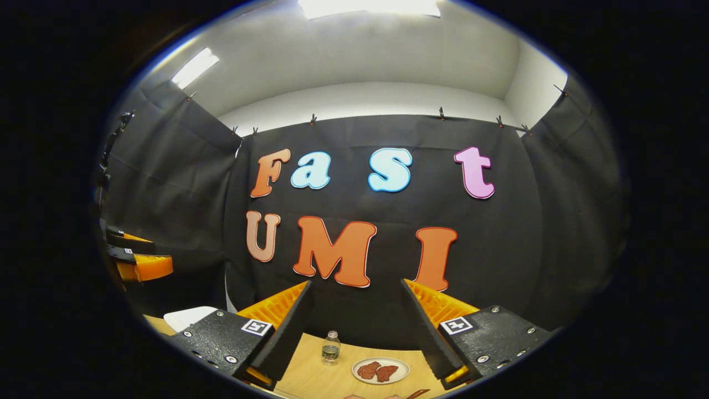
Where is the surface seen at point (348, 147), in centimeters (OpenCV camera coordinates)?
(-4.4, -30.0, 82.1)

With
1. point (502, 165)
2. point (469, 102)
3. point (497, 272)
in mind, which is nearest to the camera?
point (497, 272)

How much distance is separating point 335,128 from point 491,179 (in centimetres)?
83.3

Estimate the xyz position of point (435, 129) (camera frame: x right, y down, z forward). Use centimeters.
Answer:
(39.5, -41.5, 75.6)

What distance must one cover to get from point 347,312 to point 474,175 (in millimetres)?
861

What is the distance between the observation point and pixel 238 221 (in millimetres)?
808

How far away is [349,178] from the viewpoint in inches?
30.09

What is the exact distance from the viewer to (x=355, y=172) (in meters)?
0.768

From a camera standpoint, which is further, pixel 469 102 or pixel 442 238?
pixel 469 102

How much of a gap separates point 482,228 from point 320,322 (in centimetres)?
83.9

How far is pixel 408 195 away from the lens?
68.4 cm

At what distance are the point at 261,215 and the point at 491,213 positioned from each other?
1066 millimetres

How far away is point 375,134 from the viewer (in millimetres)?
816

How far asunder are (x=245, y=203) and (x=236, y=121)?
6.078 ft

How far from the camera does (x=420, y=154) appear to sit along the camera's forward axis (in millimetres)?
727

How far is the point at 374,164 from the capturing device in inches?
29.72

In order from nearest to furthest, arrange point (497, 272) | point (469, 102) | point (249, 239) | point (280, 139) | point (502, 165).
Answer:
point (497, 272), point (502, 165), point (249, 239), point (280, 139), point (469, 102)

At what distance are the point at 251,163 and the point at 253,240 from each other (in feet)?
1.756

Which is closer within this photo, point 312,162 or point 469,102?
point 312,162

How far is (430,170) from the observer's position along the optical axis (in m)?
0.693

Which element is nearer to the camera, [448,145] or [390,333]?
[390,333]

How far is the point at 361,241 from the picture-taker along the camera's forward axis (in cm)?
67.5

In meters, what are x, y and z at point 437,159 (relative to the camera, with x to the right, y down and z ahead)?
(0.353, -0.211, 0.700)
